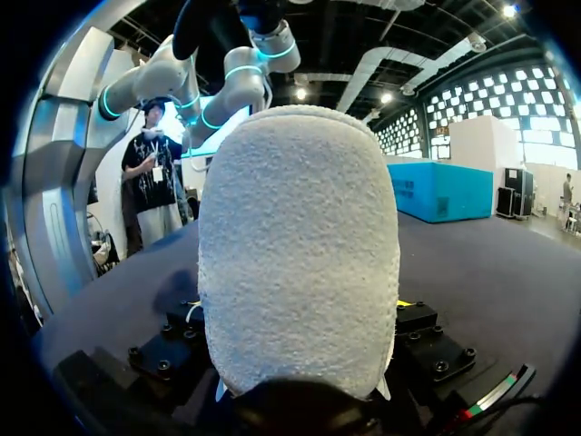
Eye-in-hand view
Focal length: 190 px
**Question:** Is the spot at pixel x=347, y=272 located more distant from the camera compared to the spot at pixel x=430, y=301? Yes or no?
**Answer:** No.

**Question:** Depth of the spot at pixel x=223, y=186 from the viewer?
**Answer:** Roughly 5.1 centimetres.

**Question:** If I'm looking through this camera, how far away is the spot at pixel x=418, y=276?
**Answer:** Roughly 18.3 centimetres.

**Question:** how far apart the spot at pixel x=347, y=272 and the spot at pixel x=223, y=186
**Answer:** Roughly 4.1 centimetres.

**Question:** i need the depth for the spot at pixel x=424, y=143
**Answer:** Roughly 521.7 centimetres.

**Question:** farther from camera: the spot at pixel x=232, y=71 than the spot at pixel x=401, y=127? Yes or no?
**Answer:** No.

